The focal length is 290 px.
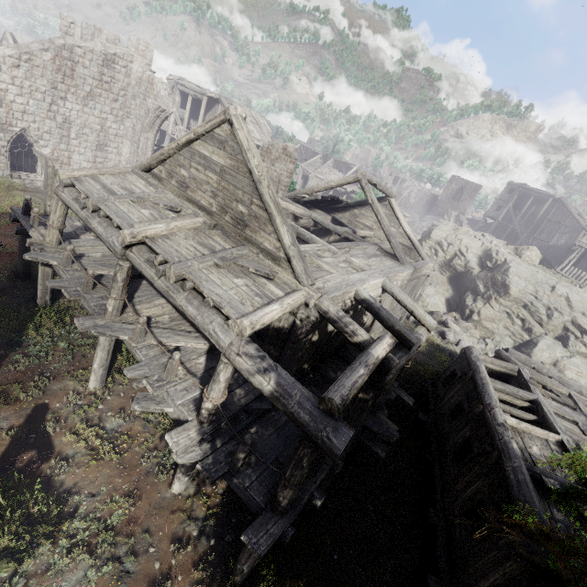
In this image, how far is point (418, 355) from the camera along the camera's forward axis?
59.5 ft

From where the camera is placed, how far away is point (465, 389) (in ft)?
38.8

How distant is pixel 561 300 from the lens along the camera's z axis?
21172 mm

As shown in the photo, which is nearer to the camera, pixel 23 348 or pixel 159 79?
pixel 23 348

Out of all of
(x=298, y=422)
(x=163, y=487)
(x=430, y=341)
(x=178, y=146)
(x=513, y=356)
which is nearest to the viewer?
(x=298, y=422)

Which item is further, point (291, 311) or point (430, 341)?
point (430, 341)

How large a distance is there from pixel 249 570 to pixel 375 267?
1026 centimetres

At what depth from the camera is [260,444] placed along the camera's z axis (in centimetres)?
693

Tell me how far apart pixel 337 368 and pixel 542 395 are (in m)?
8.32

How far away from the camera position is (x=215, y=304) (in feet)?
21.1

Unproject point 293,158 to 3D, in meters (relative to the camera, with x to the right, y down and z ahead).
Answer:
(-0.03, -8.87, 19.25)

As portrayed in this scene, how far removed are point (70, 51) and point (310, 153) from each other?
4945 centimetres

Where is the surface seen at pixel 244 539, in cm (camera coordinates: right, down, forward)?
(-87, 437, 520)

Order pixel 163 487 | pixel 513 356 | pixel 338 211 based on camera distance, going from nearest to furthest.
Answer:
pixel 163 487 → pixel 513 356 → pixel 338 211

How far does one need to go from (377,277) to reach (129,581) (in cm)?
1021

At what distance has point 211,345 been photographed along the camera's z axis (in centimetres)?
867

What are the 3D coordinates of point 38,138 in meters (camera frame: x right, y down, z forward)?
(-17.41, -10.64, 20.08)

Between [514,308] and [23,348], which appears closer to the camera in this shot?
[23,348]

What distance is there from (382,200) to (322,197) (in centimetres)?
430

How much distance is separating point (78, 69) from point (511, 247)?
37.7m

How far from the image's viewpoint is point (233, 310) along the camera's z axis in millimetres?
6340

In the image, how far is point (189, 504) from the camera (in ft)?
24.6

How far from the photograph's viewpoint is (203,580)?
6391 millimetres
